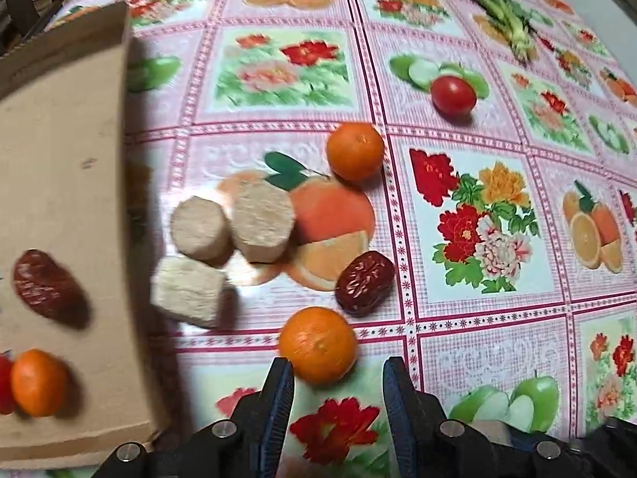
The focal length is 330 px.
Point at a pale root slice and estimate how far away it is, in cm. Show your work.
Position in the image: (263, 212)
Endpoints: (258, 262), (267, 182)
Size in pixels = sqrt((267 - 258)**2 + (262 - 182)**2) = 81 px
True size ~ 3.8 cm
Depth = focal length * true size / size in pixels = 330 * 3.8 / 81 = 15.5 cm
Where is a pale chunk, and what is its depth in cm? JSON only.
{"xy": [198, 222], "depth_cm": 13.9}
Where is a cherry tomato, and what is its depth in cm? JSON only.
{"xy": [452, 95], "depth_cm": 18.3}
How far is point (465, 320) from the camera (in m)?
0.170
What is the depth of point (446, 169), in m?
0.191
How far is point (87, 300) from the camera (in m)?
0.134
